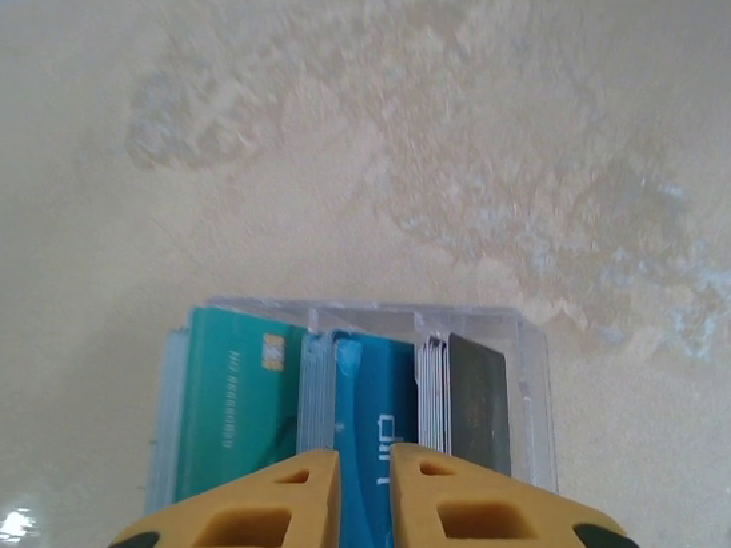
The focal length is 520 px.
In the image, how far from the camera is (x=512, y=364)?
0.671ft

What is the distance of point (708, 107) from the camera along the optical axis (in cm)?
23.3

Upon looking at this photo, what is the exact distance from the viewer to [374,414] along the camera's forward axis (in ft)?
0.526

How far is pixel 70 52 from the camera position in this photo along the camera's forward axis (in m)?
0.280

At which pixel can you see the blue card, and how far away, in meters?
(375, 403), 0.162 meters

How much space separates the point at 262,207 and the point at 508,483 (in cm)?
19.0

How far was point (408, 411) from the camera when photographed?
0.168 meters

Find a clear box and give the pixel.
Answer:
(535, 403)

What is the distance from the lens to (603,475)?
19.4 cm

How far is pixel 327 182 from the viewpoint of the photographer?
24.1cm

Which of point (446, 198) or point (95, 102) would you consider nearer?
point (446, 198)

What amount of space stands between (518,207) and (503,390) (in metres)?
0.081

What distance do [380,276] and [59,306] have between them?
149 mm

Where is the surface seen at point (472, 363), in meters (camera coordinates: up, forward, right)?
(-0.029, 0.172, 0.035)

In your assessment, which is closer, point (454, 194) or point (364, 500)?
point (364, 500)

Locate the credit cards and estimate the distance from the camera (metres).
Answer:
(235, 376), 0.151 metres

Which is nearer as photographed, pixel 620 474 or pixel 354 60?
pixel 620 474

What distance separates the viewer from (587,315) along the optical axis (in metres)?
0.212

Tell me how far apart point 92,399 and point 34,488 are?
0.139ft

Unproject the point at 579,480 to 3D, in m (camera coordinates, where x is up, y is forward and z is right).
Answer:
(-0.077, 0.194, 0.080)
